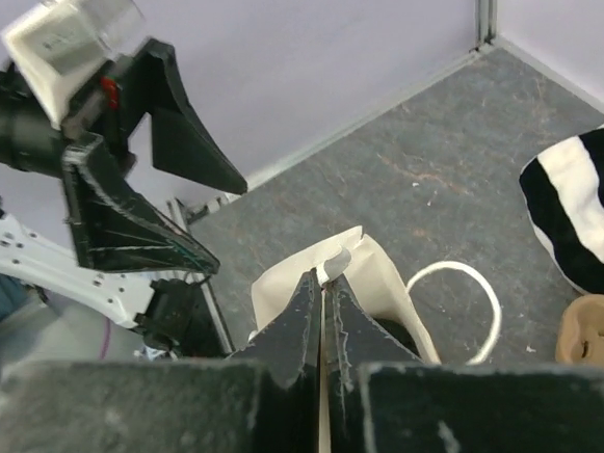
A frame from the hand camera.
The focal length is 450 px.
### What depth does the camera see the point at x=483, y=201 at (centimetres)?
I'd say 68.6 centimetres.

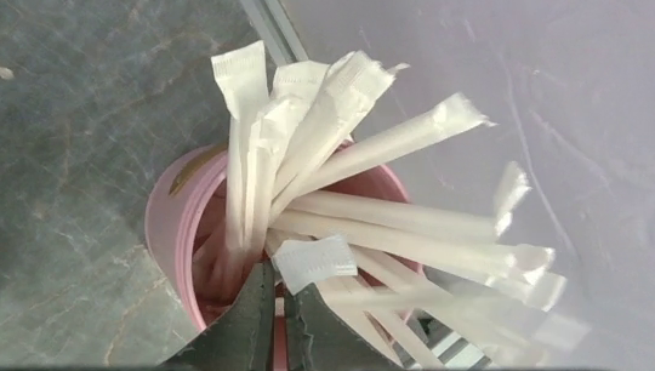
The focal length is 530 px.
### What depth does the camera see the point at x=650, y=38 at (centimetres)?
I'd say 19.7 centimetres.

